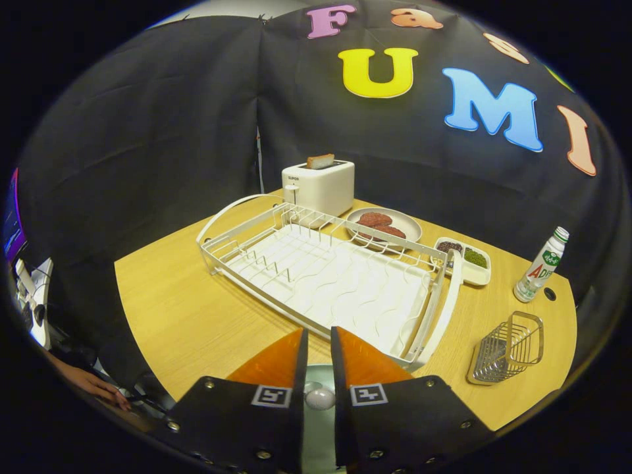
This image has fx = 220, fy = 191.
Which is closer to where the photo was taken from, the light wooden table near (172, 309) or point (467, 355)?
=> point (467, 355)
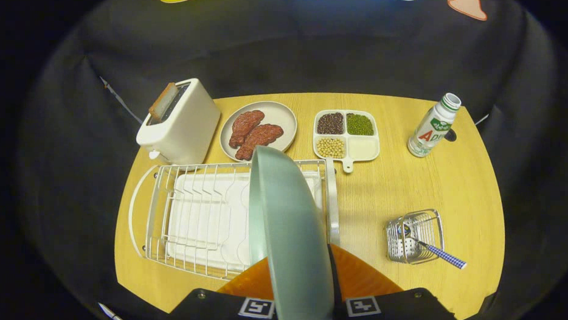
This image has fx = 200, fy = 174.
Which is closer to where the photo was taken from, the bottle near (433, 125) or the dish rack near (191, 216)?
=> the bottle
